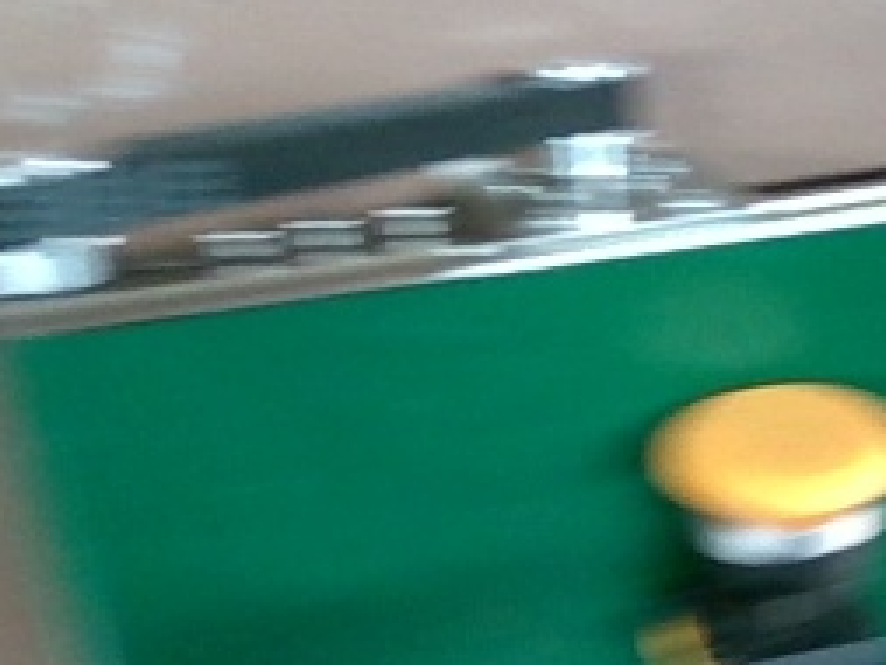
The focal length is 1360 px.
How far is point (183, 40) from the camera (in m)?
0.276
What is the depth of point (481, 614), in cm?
24.9
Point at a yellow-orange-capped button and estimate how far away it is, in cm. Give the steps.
Pixel: (775, 453)
Edges: (787, 386), (787, 526)
Size in the image = 526 - 386 = 140 px
Actual size ≈ 2.6 cm
Distance = focal length * actual size / size in the image = 1360 * 2.6 / 140 = 25.3 cm
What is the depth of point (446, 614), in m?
0.248
